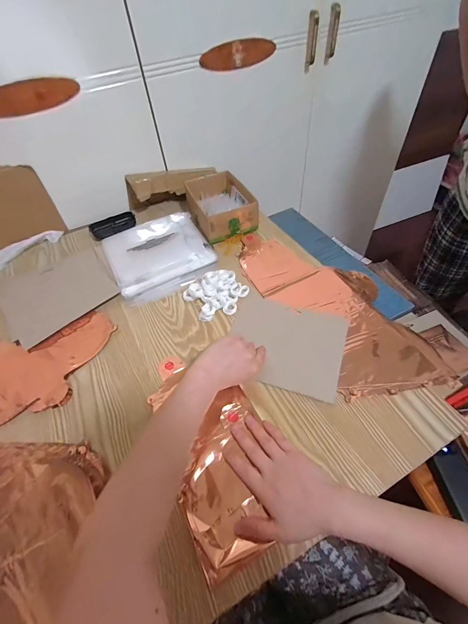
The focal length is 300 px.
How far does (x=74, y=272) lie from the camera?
0.656m

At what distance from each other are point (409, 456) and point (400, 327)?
22.0cm

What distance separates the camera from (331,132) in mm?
1193

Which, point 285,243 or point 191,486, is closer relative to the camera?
point 191,486

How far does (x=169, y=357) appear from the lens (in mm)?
502

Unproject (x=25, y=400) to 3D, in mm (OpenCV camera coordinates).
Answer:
(-331, 140, 469)

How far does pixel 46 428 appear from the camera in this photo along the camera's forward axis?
1.434 feet

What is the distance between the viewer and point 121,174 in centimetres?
75.5

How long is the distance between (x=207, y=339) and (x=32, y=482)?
31.1 cm

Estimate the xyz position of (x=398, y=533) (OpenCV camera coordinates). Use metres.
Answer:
(0.172, 0.231, 0.308)

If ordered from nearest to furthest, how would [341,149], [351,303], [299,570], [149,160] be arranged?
[299,570] < [351,303] < [149,160] < [341,149]

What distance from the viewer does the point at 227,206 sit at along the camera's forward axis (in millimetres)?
752

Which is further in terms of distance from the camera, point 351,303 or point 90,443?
point 351,303

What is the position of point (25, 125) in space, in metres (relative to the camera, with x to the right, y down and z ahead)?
(-0.425, -0.381, 0.604)

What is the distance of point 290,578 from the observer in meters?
0.417

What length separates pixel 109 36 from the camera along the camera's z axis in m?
0.586

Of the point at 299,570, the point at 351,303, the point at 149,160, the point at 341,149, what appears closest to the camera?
the point at 299,570

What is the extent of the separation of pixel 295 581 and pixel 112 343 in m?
0.454

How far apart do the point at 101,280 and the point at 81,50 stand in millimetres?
450

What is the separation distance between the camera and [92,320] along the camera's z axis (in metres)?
0.573

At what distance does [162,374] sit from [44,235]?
1.737ft

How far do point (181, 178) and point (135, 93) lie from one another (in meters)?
0.197

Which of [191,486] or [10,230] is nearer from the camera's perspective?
[191,486]
